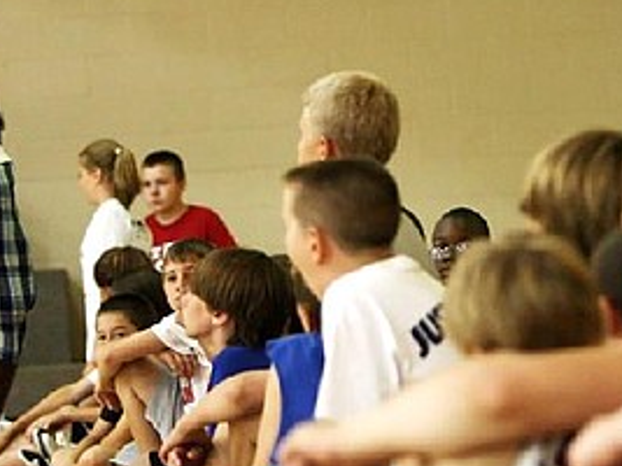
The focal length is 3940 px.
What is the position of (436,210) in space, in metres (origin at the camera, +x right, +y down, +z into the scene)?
(0.56, -0.10, 17.48)

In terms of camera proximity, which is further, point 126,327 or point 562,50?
point 562,50

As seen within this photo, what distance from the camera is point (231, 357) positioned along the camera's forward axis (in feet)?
24.7

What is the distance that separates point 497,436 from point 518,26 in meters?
14.1

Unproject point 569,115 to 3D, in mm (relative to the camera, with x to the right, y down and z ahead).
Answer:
(1150, -523, 17510)

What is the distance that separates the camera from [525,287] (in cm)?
390

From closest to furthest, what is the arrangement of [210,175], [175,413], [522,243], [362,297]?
[522,243], [362,297], [175,413], [210,175]

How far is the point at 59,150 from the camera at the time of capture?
57.2ft

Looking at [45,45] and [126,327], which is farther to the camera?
[45,45]

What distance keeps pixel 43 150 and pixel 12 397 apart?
66.9 inches

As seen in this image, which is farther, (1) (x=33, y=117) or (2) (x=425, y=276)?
(1) (x=33, y=117)

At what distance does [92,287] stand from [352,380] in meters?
8.55

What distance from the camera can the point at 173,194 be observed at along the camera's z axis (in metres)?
14.2

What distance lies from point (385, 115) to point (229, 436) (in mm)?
1001

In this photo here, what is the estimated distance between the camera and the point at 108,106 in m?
17.5

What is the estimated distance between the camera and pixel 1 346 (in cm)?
819

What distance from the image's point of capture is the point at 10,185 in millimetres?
8262

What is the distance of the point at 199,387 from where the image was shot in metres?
9.00

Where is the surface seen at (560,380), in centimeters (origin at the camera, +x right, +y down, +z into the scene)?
(22, 13, 349)

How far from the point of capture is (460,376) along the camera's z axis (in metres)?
3.54

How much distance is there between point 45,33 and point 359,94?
10637 mm

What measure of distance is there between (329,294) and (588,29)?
12378 millimetres

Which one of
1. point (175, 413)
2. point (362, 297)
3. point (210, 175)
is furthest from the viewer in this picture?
point (210, 175)
